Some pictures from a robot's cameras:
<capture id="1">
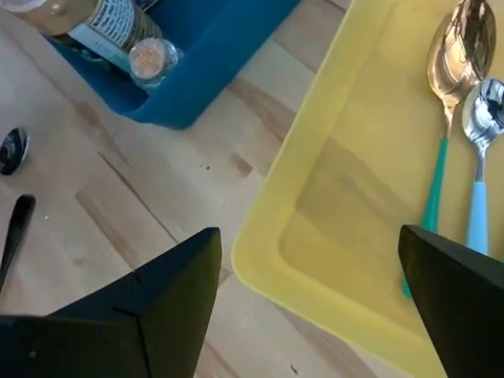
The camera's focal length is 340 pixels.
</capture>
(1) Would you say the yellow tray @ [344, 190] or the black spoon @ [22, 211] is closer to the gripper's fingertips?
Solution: yellow tray
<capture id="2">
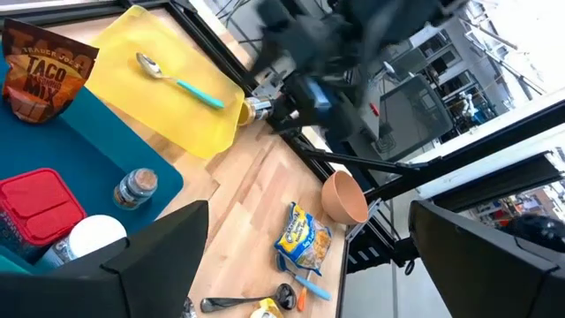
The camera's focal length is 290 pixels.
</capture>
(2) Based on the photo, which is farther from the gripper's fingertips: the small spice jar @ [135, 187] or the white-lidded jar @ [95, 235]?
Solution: small spice jar
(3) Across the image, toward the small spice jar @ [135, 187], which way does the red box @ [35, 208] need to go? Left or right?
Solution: right
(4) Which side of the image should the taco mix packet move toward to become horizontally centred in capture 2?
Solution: right
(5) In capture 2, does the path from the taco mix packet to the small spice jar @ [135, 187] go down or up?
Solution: down
